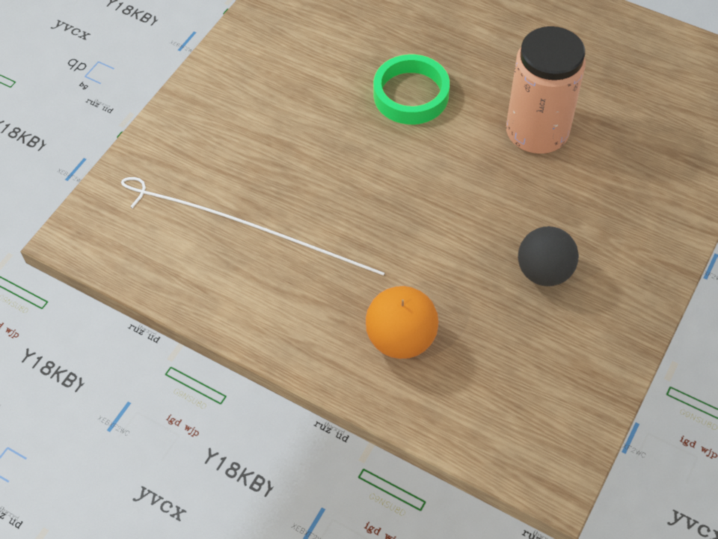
Prompt: Tell me how far into the scene the jar at pixel column 545, row 89 sits, measured from the camera. Give it in feet. Round it. Just the number.
Response: 4

Prompt: Distance of the ball at pixel column 548, row 256 from the lens (feet)? Round it. Just the number.
Response: 4

Prompt: Estimate depth: the surface at column 521, row 251. Give it in feet. Round it. Just the number.
Response: 4

